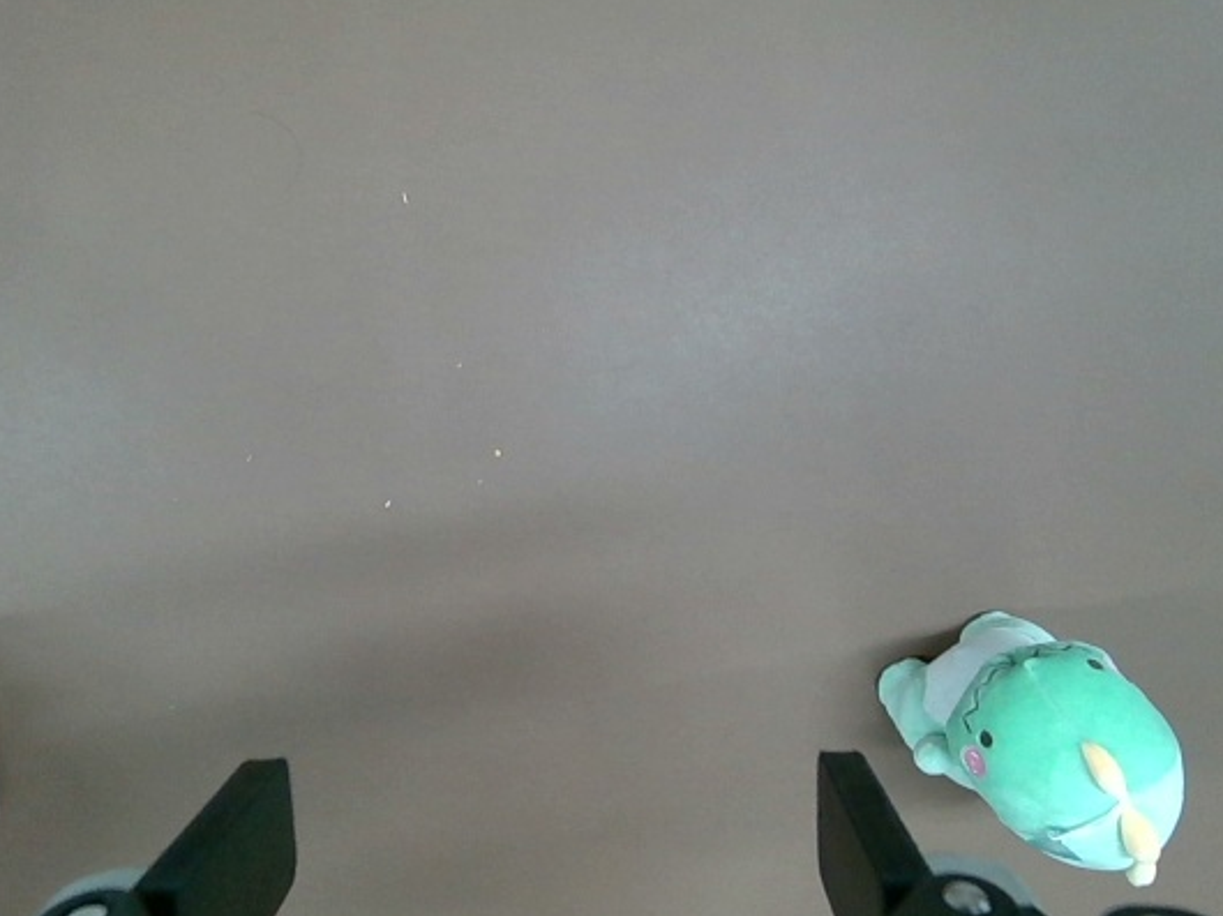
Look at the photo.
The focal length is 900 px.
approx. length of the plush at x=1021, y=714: 0.16m
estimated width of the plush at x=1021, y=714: 0.10m
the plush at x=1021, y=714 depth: 0.44m
